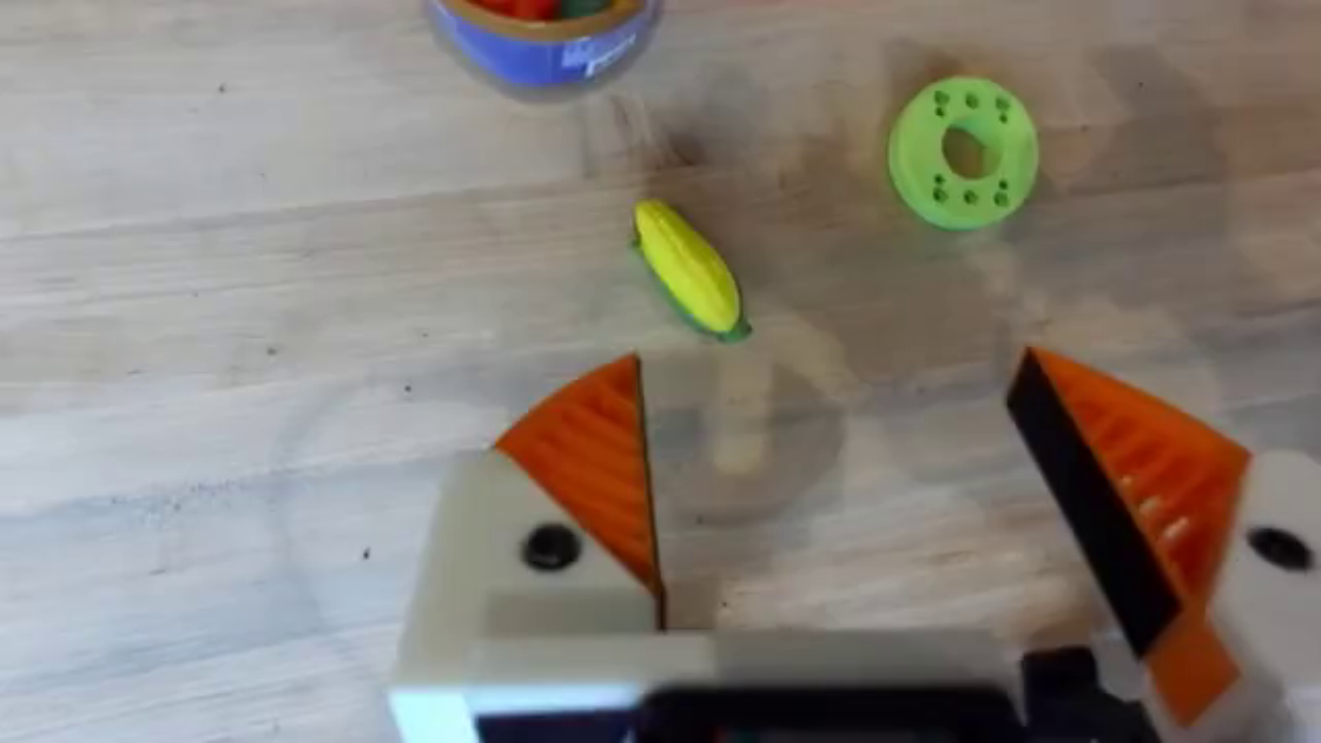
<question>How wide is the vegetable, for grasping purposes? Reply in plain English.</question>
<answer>For the vegetable, the width is 1.4 inches.</answer>
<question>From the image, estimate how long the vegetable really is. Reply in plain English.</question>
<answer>Tip to tip, the vegetable measures about 3.7 inches.</answer>
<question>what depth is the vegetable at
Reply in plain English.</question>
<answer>In this image, the depth of the vegetable is roughly 15.7 inches.</answer>
